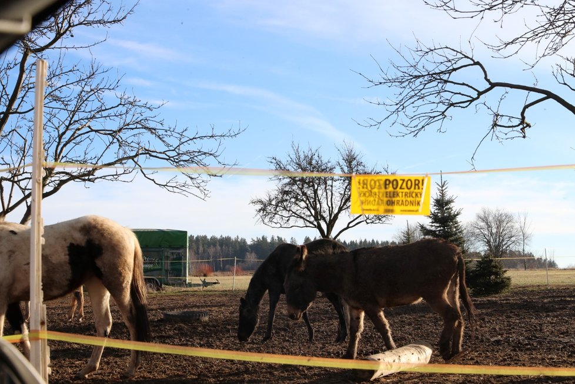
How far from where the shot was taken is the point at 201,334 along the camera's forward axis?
33.4 feet

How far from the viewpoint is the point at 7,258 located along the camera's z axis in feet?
23.0

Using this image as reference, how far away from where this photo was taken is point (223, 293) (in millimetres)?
23328

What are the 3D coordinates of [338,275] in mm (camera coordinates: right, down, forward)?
(753, 1226, 7785)

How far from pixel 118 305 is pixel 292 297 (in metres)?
2.66

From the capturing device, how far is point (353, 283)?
7.43 metres

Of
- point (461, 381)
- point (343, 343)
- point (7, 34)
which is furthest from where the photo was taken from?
point (343, 343)

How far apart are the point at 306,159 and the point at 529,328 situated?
18698 millimetres

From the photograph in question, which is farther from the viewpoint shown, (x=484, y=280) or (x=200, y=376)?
(x=484, y=280)

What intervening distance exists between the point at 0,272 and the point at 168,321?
17.0 ft

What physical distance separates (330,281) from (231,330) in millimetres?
3786

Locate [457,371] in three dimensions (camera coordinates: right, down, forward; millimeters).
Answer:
(1661, 1753, 5207)

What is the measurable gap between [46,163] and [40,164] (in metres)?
0.29

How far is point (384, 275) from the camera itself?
23.8 ft

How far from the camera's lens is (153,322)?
38.3ft

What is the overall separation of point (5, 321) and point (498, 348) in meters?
12.1

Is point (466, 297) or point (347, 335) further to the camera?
point (347, 335)

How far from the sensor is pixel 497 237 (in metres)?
51.2

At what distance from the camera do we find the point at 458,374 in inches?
252

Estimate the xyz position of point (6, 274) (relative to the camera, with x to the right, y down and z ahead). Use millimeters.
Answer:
(-3676, 1079, 6949)

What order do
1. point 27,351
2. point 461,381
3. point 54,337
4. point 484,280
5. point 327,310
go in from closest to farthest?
point 54,337, point 461,381, point 27,351, point 327,310, point 484,280

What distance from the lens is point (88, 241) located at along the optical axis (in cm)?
703

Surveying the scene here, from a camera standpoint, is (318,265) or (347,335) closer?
(318,265)
